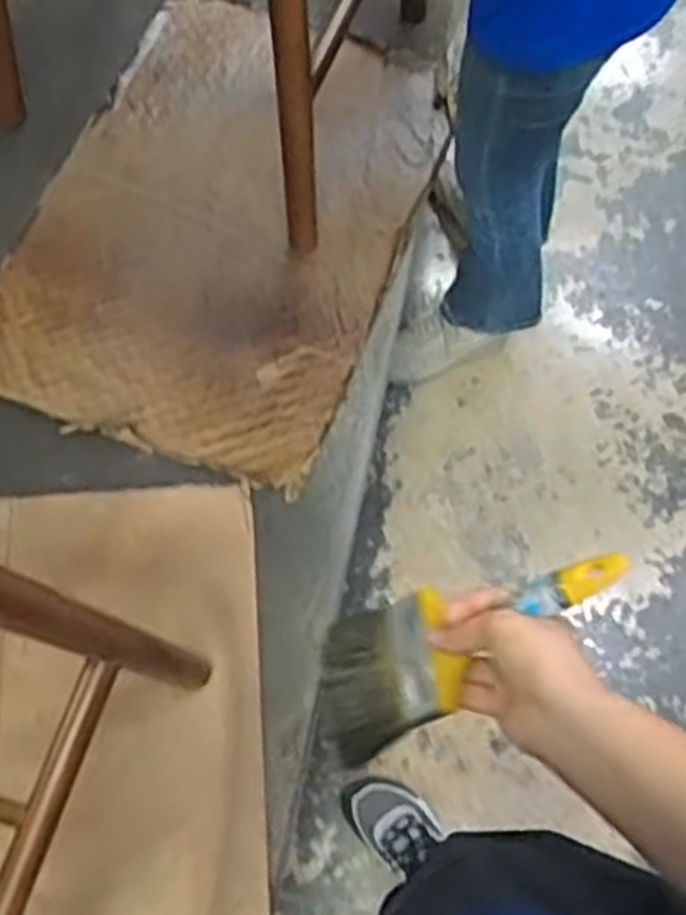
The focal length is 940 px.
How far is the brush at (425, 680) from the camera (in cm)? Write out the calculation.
Edge pixels: (321, 731), (628, 558)
Actual size across the view ~ 24.0 cm
Size in the image = sqrt((628 - 321)**2 + (731 - 558)**2) = 352 px
Depth = focal length * actual size / size in the image = 940 * 24.0 / 352 = 64.1 cm
